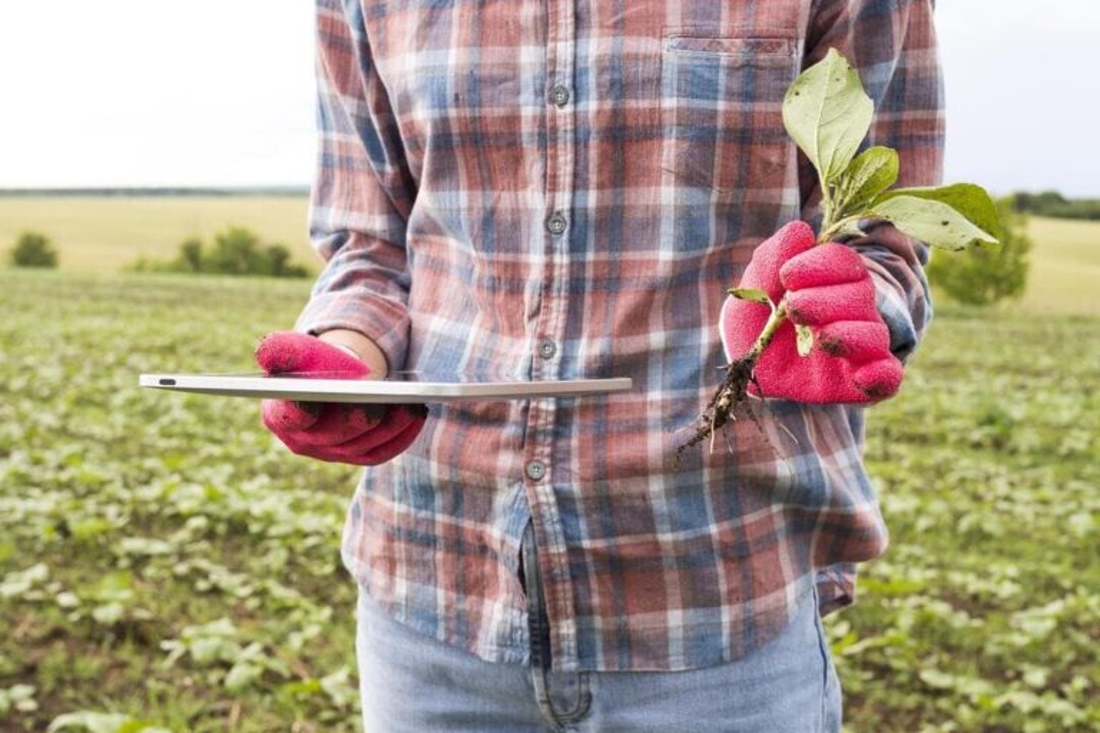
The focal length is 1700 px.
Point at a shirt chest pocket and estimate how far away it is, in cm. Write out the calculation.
Position in the image: (726, 115)
Edges: (719, 36), (732, 201)
Apparent span = √((732 - 719)² + (201 - 36)²) = 166 px
Real span ≈ 9.0 cm
Depth = focal length · real span / apparent span = 1700 · 9.0 / 166 = 92.2 cm
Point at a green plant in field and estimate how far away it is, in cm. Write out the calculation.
Position in the image: (850, 204)
Edges: (678, 464), (872, 103)
Apparent span = √((872 - 678)² + (464 - 103)²) = 410 px
Real span ≈ 20.7 cm
Depth = focal length · real span / apparent span = 1700 · 20.7 / 410 = 85.8 cm
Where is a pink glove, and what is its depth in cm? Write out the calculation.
Position in the image: (819, 308)
Edges: (761, 244), (867, 401)
Apparent span = √((867 - 761)² + (401 - 244)²) = 189 px
Real span ≈ 9.3 cm
Depth = focal length · real span / apparent span = 1700 · 9.3 / 189 = 83.7 cm
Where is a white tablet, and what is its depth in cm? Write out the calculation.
Position in the image: (383, 385)
Edges: (138, 381), (632, 385)
Apparent span = √((632 - 138)² + (385 - 381)²) = 494 px
Real span ≈ 23.9 cm
Depth = focal length · real span / apparent span = 1700 · 23.9 / 494 = 82.2 cm
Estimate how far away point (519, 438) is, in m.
0.944
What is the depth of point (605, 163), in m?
0.937
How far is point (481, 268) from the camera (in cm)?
97.9
